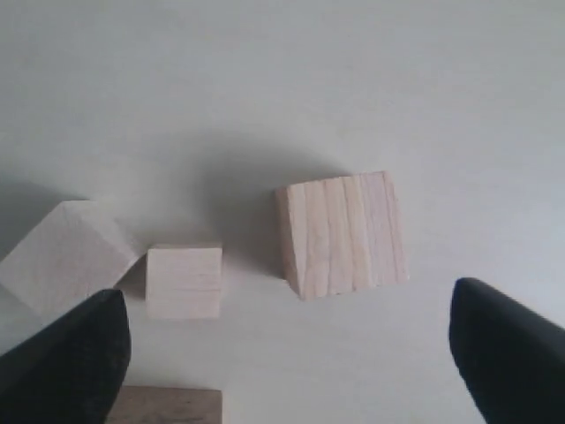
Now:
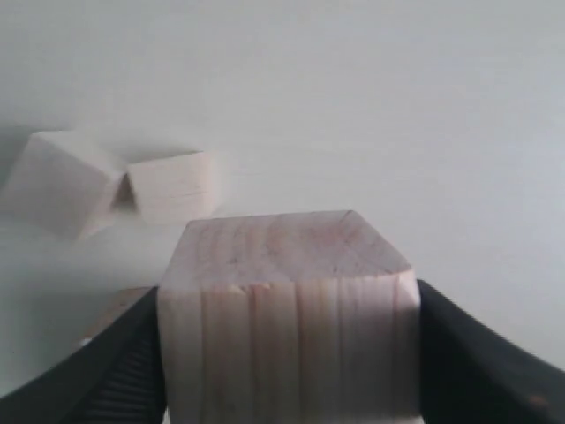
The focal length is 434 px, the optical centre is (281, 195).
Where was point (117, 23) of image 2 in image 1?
[161, 106]
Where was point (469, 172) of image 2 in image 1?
hidden
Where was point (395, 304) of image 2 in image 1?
out of view
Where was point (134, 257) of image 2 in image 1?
hidden
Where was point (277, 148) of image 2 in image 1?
hidden
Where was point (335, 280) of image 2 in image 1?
out of view
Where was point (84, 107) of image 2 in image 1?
[105, 179]
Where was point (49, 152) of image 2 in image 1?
[71, 226]
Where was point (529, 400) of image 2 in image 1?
on the gripper
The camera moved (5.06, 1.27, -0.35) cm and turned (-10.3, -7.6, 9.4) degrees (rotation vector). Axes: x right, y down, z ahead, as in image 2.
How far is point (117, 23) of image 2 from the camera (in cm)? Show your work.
Same point in image 1: (161, 106)
Lens distortion: small
With the camera's turn undone = (161, 106) rotated by (10.3, 7.6, -9.4) degrees = (197, 42)
Shift in x = 197 - 117 = 80 px
Pixels from centre = 197 - 281 = -84 px
Depth = (focal length × move right - pixels from centre × move ahead) / shift = (434 × 5.06 - (-84) × (-0.35)) / 80 = (2196.04 - 29.4) / 80 = 2166.64 / 80 = 27.1 cm
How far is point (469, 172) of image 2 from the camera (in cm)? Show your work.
Same point in image 1: hidden, so can't triangulate
Depth by eye ≈ 29.6 cm
